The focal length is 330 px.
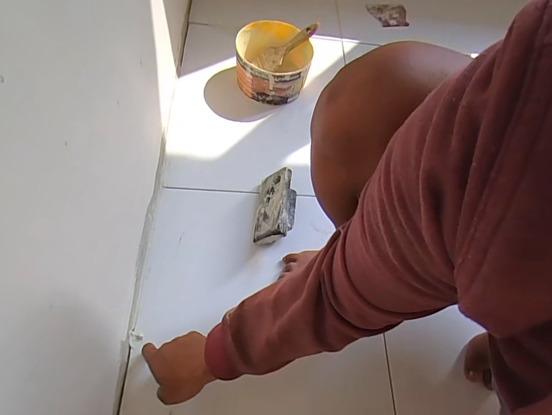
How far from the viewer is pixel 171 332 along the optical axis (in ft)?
1.74

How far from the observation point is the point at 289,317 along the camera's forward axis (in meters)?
0.32

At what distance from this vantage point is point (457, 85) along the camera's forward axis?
0.16 metres

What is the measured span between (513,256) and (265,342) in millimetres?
267

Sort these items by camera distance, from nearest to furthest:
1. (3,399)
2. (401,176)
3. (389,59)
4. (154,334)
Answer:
(401,176)
(389,59)
(3,399)
(154,334)

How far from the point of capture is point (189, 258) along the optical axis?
0.59 metres

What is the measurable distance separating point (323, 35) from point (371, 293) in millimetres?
868

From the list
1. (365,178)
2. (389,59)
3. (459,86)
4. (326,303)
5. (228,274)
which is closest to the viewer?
(459,86)

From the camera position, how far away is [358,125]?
243mm

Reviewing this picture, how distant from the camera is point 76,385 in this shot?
0.44 m

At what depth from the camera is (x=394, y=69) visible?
0.23 metres

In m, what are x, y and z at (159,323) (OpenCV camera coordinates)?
(-0.188, 0.188, 0.534)

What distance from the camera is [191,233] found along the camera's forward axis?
23.73 inches

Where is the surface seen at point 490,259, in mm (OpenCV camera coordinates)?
(89, 22, 138)

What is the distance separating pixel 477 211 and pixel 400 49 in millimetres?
164

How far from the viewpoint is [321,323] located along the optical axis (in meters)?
0.32

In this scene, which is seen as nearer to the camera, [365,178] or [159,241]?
[365,178]

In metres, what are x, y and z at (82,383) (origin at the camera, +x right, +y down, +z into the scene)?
(-0.259, 0.235, 0.444)

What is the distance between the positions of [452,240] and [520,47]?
8.3 cm

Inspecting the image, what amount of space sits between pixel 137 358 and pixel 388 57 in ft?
1.71

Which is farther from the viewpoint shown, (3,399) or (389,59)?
(3,399)

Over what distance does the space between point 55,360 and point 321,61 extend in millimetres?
831

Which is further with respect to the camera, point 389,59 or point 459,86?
point 389,59
